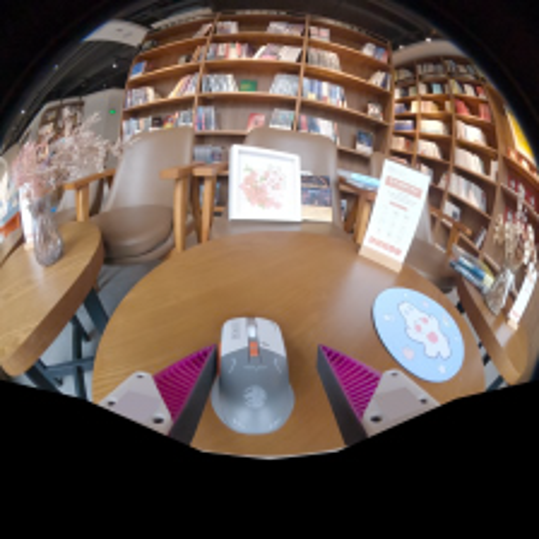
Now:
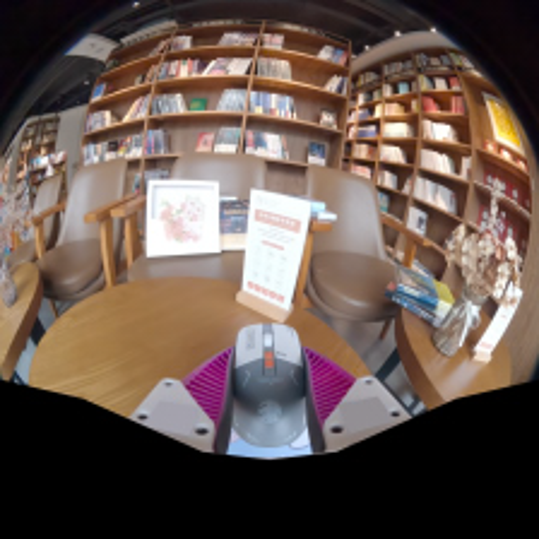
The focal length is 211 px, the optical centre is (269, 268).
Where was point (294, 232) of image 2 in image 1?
[417, 197]
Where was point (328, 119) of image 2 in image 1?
[374, 111]
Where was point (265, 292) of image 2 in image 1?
[385, 246]
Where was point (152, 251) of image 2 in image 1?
[236, 214]
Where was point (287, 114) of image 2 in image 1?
[338, 102]
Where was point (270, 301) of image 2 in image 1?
[389, 255]
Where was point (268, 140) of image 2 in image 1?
[321, 125]
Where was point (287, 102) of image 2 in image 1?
[338, 91]
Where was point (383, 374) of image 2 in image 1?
hidden
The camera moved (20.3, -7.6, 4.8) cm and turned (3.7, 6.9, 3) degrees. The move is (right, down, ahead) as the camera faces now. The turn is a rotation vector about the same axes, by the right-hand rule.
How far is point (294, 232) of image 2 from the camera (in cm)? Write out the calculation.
Same point in image 1: (417, 197)
Lens distortion: too large to triangulate
Estimated depth ≈ 31.2 cm
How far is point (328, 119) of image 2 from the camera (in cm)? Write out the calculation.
Same point in image 1: (374, 111)
Lens distortion: too large to triangulate
Estimated depth ≈ 148.6 cm
